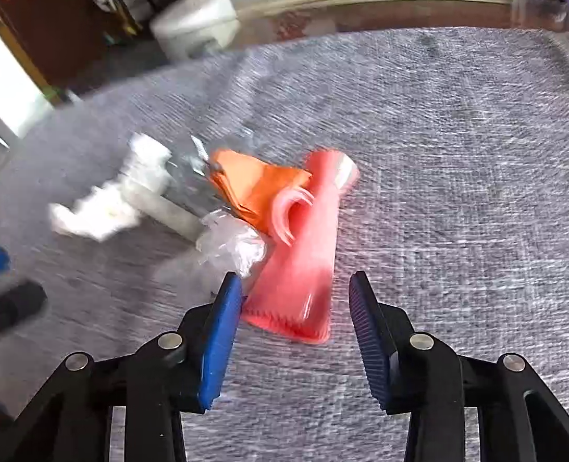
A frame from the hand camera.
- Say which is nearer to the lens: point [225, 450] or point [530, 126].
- The nearer one is point [225, 450].
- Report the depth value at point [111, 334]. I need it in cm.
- Around 17.3 cm.
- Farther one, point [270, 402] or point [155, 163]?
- I'd go with point [155, 163].
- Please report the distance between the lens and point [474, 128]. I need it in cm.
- 17.1 cm from the camera.
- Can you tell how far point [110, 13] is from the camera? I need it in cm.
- Estimated at 160.4 cm.
